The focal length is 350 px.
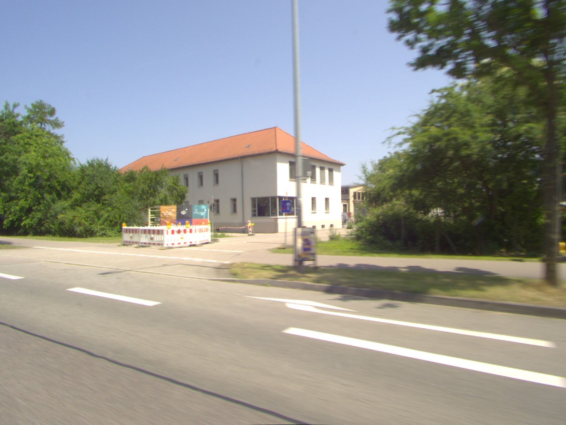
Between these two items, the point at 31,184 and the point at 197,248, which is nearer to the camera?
the point at 197,248

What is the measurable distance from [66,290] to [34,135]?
39.1 m

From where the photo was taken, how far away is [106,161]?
3442cm

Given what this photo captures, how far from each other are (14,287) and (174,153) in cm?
5148

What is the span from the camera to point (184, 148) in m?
57.8

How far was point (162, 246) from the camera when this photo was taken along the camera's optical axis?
772 inches

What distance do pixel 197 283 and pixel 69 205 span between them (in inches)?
1196

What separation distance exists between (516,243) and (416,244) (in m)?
4.05

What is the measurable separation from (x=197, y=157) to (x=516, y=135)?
41951mm

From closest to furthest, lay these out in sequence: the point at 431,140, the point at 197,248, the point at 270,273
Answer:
the point at 270,273
the point at 431,140
the point at 197,248

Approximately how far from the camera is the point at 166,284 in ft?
28.1

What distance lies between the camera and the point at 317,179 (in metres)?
42.5

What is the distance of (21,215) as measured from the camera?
1354 inches

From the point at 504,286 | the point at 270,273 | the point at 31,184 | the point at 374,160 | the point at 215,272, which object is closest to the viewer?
the point at 504,286

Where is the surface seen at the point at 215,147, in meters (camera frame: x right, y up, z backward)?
(-9.51, 8.89, -49.62)

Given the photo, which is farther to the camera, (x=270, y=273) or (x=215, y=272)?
(x=215, y=272)

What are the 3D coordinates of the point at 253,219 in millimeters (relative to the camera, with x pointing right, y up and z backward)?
(-3336, -703, -38943)

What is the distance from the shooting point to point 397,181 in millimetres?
15038

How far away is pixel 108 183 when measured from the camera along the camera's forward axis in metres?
31.9

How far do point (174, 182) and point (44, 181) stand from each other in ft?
42.3

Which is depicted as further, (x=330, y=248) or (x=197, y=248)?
(x=197, y=248)

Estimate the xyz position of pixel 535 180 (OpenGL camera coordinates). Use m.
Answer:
(9.12, 1.11, -12.43)

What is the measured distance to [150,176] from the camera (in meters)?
33.2
